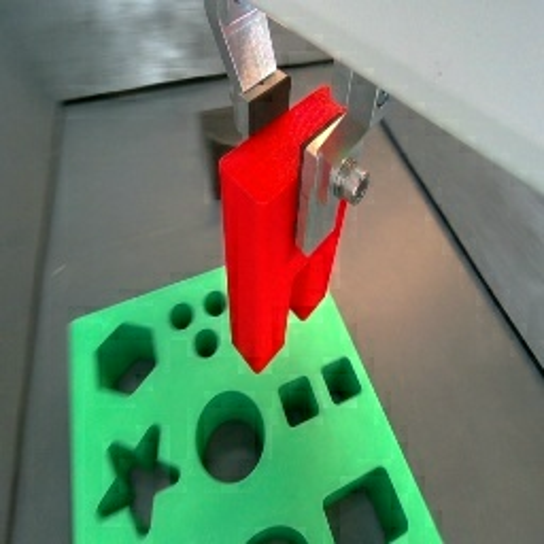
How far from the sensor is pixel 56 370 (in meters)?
0.322

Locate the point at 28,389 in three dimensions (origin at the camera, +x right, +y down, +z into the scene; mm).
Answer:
(-224, 82, 312)

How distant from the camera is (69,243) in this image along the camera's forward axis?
399mm

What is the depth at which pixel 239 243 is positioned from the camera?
5.40 inches

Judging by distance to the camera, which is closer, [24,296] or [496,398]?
[496,398]

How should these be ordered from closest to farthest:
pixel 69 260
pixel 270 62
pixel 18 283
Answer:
1. pixel 270 62
2. pixel 18 283
3. pixel 69 260

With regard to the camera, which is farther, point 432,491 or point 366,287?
point 366,287

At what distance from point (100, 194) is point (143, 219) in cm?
7.3

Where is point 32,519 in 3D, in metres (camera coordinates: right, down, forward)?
(-0.185, 0.147, 0.263)

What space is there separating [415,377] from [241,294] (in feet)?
0.818

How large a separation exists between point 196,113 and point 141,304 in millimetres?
315

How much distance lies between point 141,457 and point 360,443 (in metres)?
0.168

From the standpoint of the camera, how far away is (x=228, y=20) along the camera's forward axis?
0.371 feet

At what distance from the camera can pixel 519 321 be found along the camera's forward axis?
35.5 cm

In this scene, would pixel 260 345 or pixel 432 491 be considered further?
pixel 432 491

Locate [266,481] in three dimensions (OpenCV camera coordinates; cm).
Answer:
(0.1, 11.1, 23.7)

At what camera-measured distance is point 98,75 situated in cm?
53.4

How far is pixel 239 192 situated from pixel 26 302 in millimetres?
329

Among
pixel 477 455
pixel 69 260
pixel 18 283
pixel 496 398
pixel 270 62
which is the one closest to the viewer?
pixel 270 62

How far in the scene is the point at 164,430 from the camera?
0.251 meters

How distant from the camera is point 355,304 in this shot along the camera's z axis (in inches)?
14.62

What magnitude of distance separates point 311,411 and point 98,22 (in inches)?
21.70

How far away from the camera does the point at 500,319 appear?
367mm
